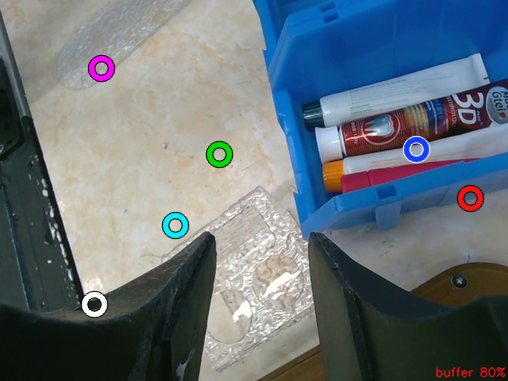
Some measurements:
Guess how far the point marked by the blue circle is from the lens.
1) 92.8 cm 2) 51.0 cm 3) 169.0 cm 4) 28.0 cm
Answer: 4)
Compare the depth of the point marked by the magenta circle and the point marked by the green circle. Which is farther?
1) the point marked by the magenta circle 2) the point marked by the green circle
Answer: 1)
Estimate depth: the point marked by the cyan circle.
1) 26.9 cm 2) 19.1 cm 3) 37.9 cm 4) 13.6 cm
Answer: 3)
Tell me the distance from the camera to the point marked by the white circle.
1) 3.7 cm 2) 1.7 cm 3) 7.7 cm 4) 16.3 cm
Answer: 3)
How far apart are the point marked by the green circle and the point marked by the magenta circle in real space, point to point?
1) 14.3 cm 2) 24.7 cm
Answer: 2)
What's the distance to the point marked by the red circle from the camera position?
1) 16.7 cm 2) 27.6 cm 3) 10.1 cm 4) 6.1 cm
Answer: 2)
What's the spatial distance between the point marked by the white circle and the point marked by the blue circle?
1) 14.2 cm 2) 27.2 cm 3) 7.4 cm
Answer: 2)
